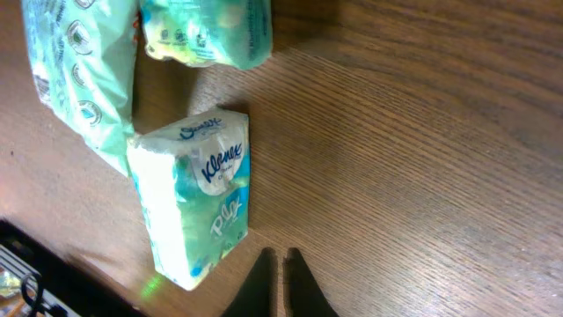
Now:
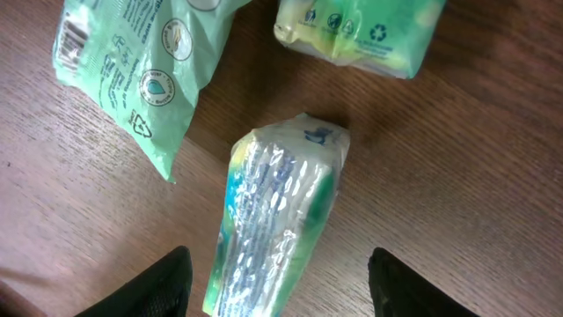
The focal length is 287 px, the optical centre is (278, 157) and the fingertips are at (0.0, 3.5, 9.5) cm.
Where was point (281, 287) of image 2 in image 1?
[186, 248]
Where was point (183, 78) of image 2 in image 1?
[100, 103]
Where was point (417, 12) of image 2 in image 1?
[217, 18]
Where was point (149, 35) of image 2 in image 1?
[66, 78]
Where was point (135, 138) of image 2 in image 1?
[94, 150]
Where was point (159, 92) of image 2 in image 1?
[90, 116]
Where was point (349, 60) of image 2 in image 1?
[202, 64]
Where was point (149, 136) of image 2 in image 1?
[97, 147]
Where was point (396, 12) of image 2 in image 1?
[203, 22]
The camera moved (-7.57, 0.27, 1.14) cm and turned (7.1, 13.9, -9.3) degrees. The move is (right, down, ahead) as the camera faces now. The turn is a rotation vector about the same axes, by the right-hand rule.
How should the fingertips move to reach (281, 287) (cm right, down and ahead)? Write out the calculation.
Match in image 1: (186, 248)
Lens distortion: small
Without the rotation = (186, 248) rotated by (-7.1, -13.9, 9.3) degrees = (74, 278)
Parallax in x = 74 - 281 = -207 px
Pixels from centre = 74 - 278 = -204 px
Depth = (focal length * move right - pixels from centre * move ahead) / parallax = (287 * (-7.57) - (-204) * 1.14) / (-207) = (-2172.59 - (-232.56)) / (-207) = -1940.03 / (-207) = 9.4 cm
Right of the camera = (x - centre x) * depth / focal length = (281 - 278) * 9.4 / 287 = 0.1 cm
Down from the camera = (y - centre y) * depth / focal length = (287 - 157) * 9.4 / 287 = 4.3 cm
From the fingertips = (right, down, depth) - fingertips = (0.1, 4.3, 9.4) - (0.0, 3.5, 9.5) = (0.1, 0.8, -0.1) cm
Between the fingers? yes
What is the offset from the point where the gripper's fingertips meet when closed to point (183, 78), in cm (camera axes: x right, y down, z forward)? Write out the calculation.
Match in image 1: (100, 103)
Lens distortion: small
Without the rotation = (100, 103) rotated by (-7.1, -13.9, 9.3) degrees = (2, 93)
Parallax in x = 2 - 183 = -181 px
Pixels from centre = 2 - 278 = -276 px
Depth = (focal length * move right - pixels from centre * move ahead) / parallax = (287 * (-7.57) - (-276) * 1.14) / (-181) = (-2172.59 - (-314.64)) / (-181) = -1857.95 / (-181) = 10.3 cm
Right of the camera = (x - centre x) * depth / focal length = (183 - 278) * 10.3 / 287 = -3.4 cm
Down from the camera = (y - centre y) * depth / focal length = (78 - 157) * 10.3 / 287 = -2.8 cm
From the fingertips = (right, down, depth) - fingertips = (-3.4, -2.8, 10.3) - (0.0, 3.5, 9.5) = (-3.4, -6.3, 0.8) cm
Between the fingers? no
